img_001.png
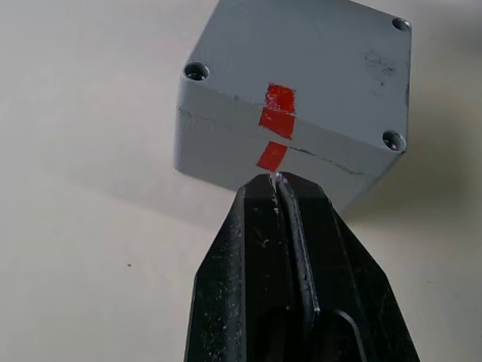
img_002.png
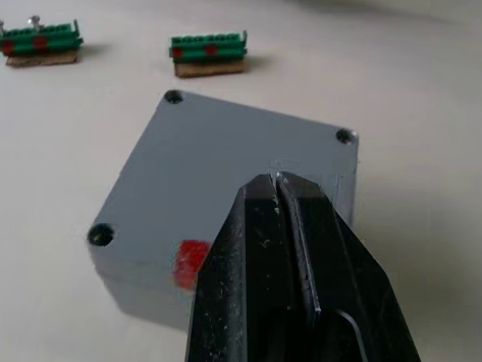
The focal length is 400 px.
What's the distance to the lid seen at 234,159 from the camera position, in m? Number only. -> 0.144
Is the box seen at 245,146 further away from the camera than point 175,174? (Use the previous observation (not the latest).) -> no
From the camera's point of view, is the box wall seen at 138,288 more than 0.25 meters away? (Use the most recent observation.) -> no
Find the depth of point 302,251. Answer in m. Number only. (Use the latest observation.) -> 0.066
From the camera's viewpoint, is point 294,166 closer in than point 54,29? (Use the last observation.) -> yes
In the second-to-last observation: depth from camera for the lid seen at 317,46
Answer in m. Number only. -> 0.147
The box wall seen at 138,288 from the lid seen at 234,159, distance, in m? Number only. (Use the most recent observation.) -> 0.055
